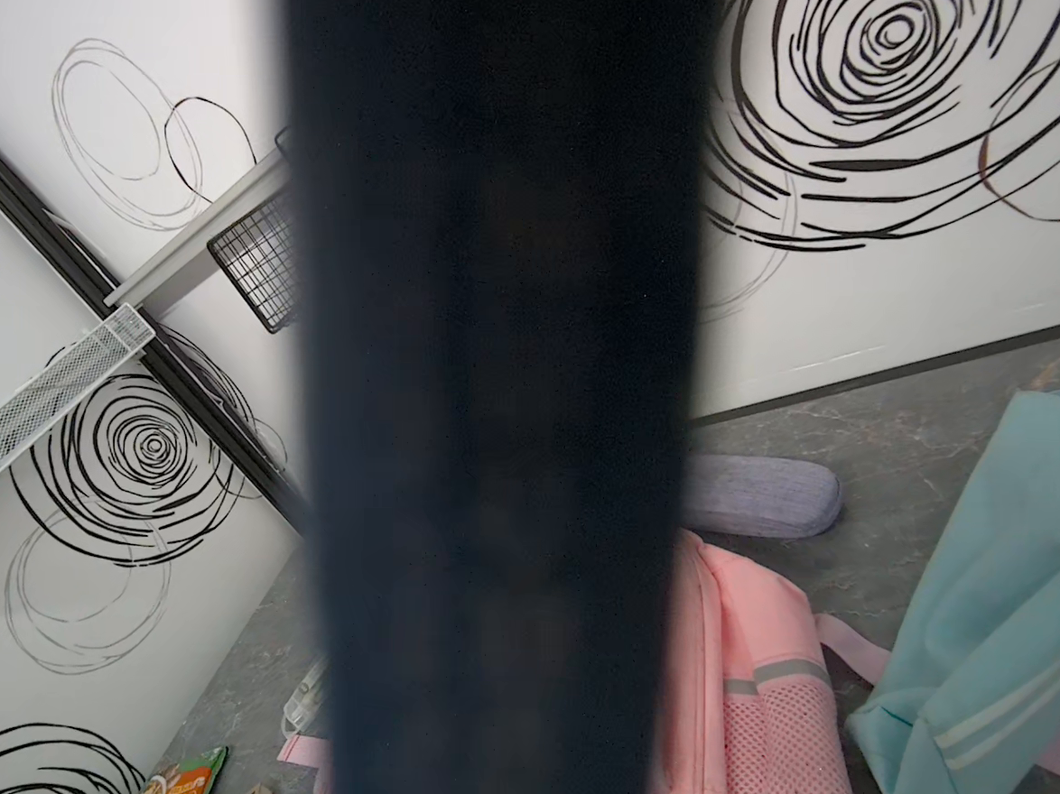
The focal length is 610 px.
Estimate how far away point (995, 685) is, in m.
0.26
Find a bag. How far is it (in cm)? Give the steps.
Position in the image: (1030, 595)
Opposite edges: (1010, 402), (1024, 775)
Size in the image = √((1024 − 1010)² + (775 − 402)²) = 373 px
Physical size ≈ 18.3 cm
Distance = focal length × physical size ÷ size in the image = 610 × 18.3 ÷ 373 = 29.9 cm
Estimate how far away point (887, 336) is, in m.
0.54
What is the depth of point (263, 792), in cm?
57.3
